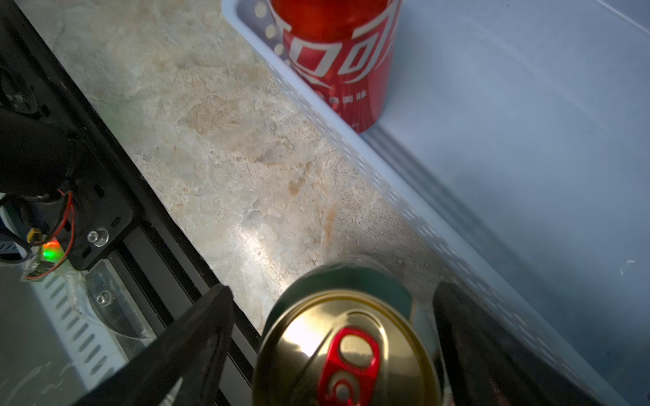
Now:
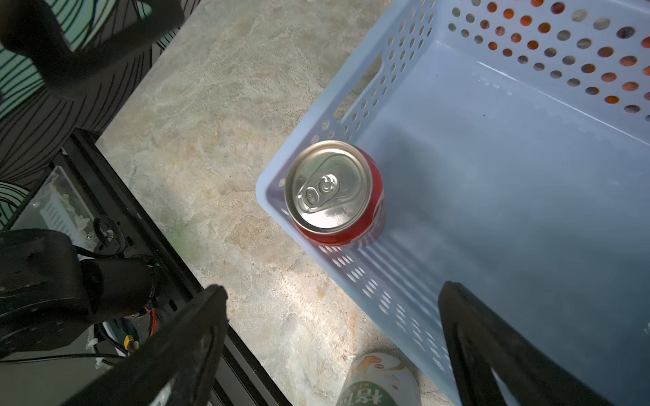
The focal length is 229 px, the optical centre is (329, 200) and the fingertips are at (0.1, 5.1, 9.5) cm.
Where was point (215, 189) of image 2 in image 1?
[172, 61]
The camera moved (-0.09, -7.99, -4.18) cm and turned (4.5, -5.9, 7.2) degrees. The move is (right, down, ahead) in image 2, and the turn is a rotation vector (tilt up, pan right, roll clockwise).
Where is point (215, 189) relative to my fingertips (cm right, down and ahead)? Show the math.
Match in image 1: (172, 61)
Lens distortion: small, but non-square pixels can throw off triangulation
Estimated depth ≈ 30.1 cm
Right of the camera = (x - centre x) × depth / focal length = (215 - 329) × 30.1 / 229 = -15.0 cm
Down from the camera = (y - centre y) × depth / focal length = (189 - 200) × 30.1 / 229 = -1.4 cm
Offset = (right, down, depth) - fingertips = (-15.0, -1.4, 30.1) - (0.1, 5.1, 9.5) = (-15.1, -6.5, 20.6) cm
If I closed now, would that point be between the fingertips? no
